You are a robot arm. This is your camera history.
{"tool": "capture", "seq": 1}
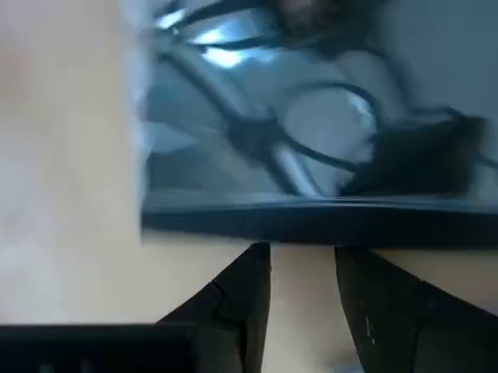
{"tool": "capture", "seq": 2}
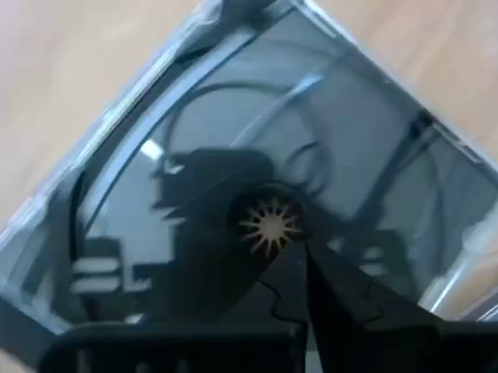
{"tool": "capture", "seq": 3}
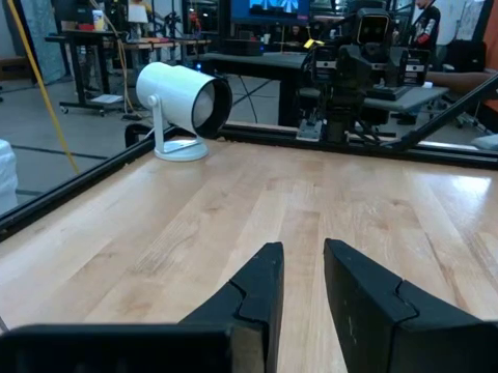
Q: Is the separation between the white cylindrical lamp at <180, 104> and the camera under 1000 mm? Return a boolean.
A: true
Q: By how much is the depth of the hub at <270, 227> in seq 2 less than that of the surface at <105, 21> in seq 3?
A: 3500 mm
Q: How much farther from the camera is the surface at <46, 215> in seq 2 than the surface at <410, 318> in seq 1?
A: 57 mm
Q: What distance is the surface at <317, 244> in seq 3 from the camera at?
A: 410 mm
